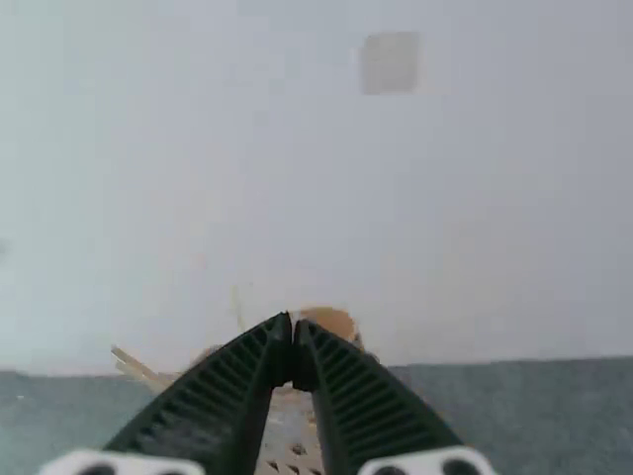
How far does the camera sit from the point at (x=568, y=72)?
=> 39.5 centimetres.
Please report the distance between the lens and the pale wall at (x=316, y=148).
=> 47.5 centimetres.
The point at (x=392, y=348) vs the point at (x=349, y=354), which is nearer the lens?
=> The point at (x=349, y=354).
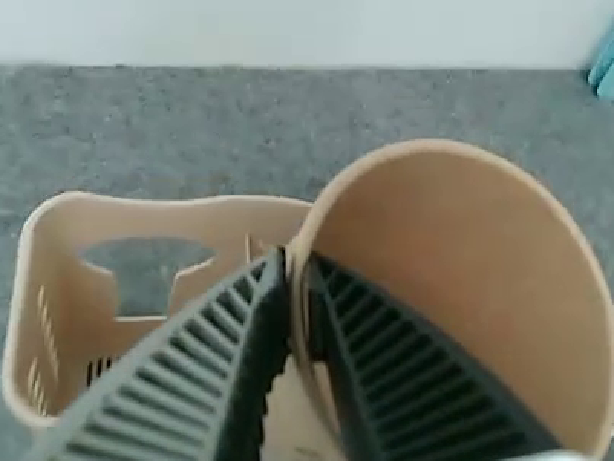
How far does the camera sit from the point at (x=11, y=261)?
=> 36.0 centimetres.
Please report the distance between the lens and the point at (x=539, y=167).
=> 48.8 centimetres.
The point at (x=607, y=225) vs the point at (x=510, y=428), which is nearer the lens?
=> The point at (x=510, y=428).
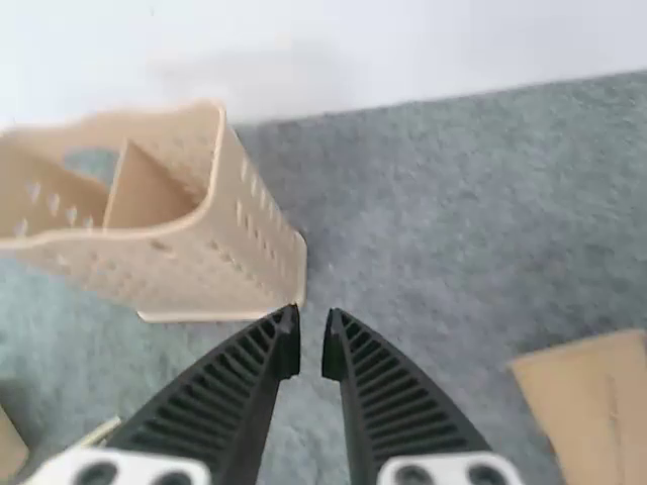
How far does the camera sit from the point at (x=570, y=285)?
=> 30.8 centimetres.
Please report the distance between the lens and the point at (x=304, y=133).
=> 41.7 centimetres.
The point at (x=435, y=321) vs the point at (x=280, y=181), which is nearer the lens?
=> The point at (x=435, y=321).
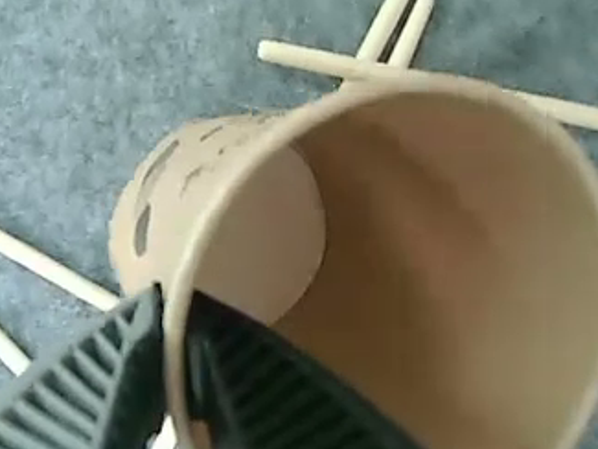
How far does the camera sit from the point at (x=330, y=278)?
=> 21.8 centimetres.
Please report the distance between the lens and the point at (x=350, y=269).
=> 21.1 centimetres.
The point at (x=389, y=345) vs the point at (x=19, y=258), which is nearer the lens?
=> The point at (x=389, y=345).
